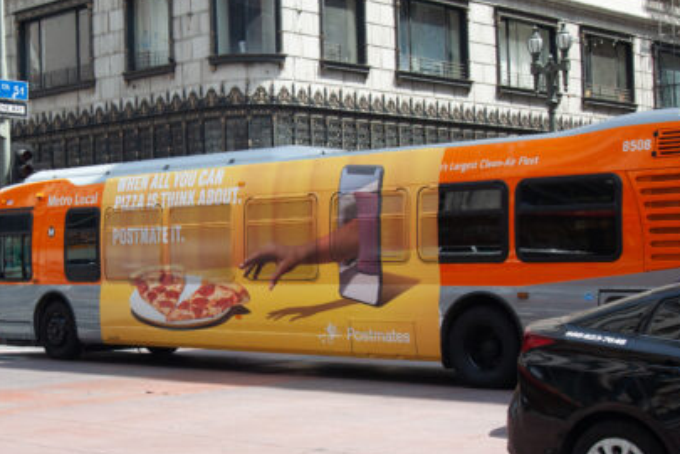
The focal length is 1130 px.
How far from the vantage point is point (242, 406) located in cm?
1331

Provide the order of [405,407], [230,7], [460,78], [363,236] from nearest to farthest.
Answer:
[405,407] → [363,236] → [230,7] → [460,78]

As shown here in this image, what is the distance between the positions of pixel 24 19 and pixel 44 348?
13769mm

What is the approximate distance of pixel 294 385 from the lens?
15.5 m

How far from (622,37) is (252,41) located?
50.6 ft

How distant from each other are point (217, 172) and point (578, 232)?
610 centimetres

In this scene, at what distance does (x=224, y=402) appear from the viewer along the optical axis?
13.7 metres

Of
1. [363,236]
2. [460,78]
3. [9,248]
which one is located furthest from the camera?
[460,78]

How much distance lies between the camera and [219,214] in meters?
17.5

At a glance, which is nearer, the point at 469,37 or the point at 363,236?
the point at 363,236

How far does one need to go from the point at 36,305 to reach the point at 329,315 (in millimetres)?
6998

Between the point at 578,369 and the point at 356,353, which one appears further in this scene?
the point at 356,353

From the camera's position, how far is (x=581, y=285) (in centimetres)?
1391

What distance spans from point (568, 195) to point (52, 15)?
21.2 meters

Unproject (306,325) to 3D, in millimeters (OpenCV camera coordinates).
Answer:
(-486, 1403, 16271)

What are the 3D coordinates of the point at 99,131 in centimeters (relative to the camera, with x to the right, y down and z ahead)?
(-638, -253, 2970)

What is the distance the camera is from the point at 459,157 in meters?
15.1

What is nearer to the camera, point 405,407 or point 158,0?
point 405,407

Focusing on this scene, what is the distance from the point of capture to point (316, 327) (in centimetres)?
1615

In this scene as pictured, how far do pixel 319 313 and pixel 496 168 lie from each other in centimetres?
332

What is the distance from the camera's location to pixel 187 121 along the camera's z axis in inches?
1089

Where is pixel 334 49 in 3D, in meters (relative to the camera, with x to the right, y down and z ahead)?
(-0.13, -4.49, 28.81)

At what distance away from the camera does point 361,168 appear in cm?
1592
